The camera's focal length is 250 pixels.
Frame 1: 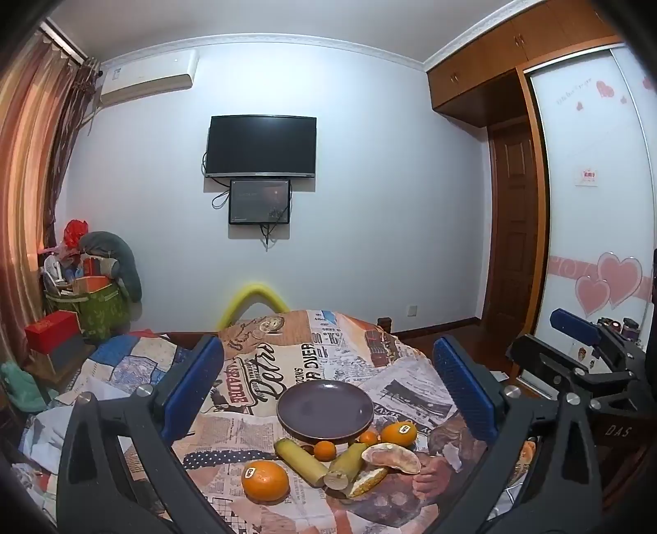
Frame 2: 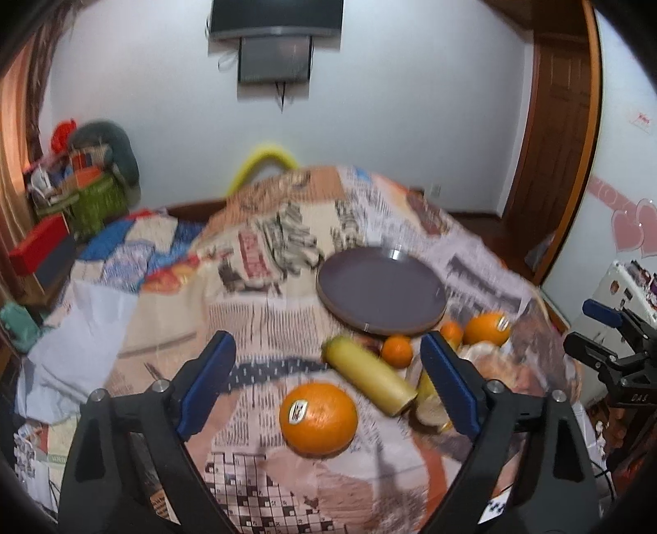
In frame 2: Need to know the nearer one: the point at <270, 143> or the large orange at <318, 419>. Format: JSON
{"result": "large orange at <318, 419>"}
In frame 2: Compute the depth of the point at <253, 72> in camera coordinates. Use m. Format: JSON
{"result_m": 1.014}
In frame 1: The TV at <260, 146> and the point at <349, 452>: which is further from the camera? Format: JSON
{"result": "TV at <260, 146>"}
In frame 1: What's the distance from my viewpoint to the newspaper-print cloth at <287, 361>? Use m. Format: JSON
{"result_m": 0.678}
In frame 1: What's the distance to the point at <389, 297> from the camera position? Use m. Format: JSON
{"result_m": 1.967}
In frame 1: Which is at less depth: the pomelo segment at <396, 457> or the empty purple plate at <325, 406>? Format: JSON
{"result": "pomelo segment"}
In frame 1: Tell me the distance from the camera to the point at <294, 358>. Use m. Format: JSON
{"result_m": 0.696}
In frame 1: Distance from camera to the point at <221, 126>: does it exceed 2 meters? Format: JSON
{"result": false}
